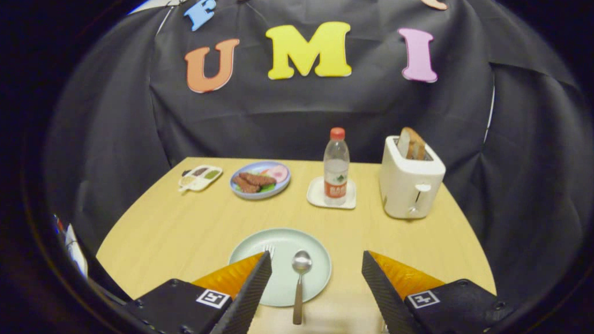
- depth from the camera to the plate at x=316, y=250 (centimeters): 34.5
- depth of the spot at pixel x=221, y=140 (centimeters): 88.6
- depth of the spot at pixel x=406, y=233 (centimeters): 35.4
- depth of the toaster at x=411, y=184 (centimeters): 33.7
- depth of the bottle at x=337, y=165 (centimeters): 41.3
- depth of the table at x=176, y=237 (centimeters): 39.6
